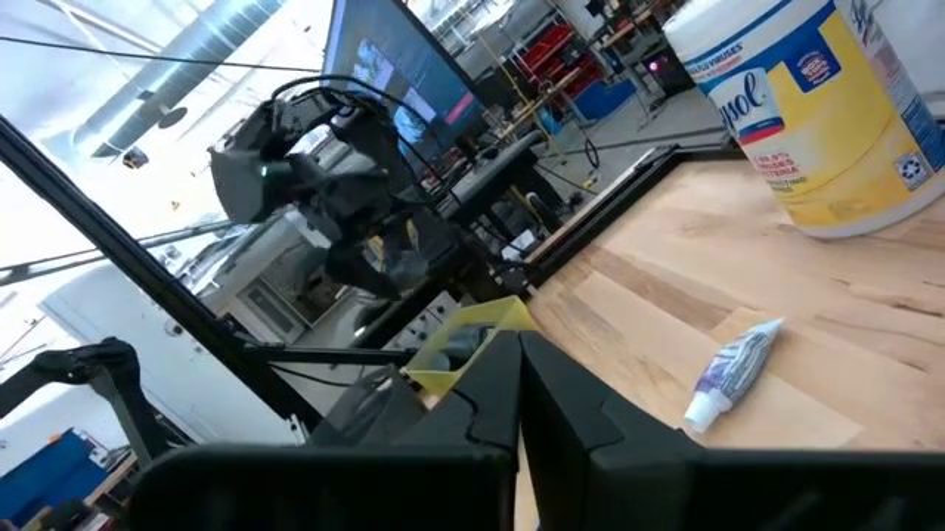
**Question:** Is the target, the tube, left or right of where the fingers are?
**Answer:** right

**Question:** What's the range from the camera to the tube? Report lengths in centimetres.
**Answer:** 32.2

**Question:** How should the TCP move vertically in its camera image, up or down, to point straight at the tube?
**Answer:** down

